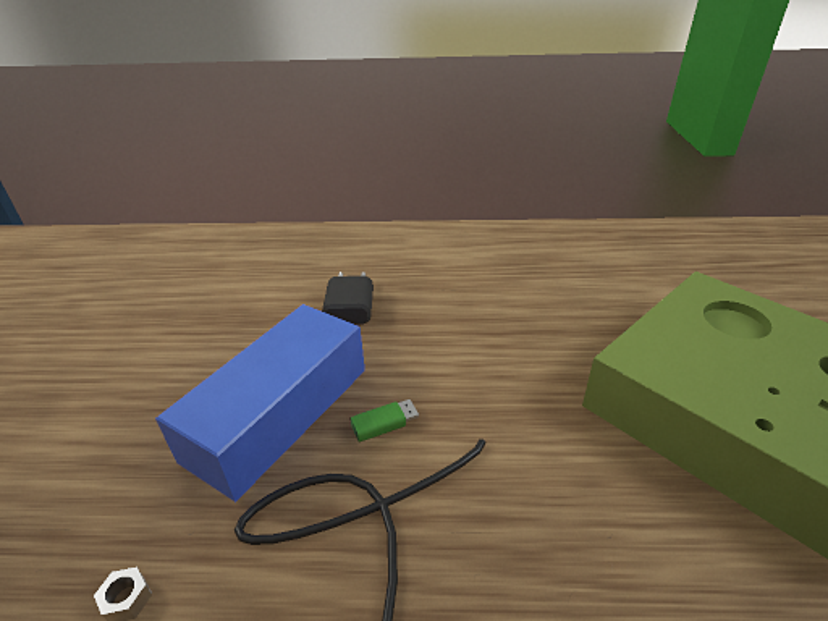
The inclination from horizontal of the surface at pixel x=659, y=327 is 0 degrees.
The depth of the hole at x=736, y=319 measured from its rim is 7 mm.
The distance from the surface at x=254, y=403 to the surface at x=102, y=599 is 109 mm.
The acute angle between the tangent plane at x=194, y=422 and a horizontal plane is 0 degrees.
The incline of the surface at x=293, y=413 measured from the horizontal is 90 degrees.
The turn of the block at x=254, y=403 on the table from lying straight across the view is 58 degrees.
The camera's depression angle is 38 degrees.
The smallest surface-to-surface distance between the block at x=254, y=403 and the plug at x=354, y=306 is 25 mm.
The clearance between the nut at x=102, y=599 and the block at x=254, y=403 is 52 mm.
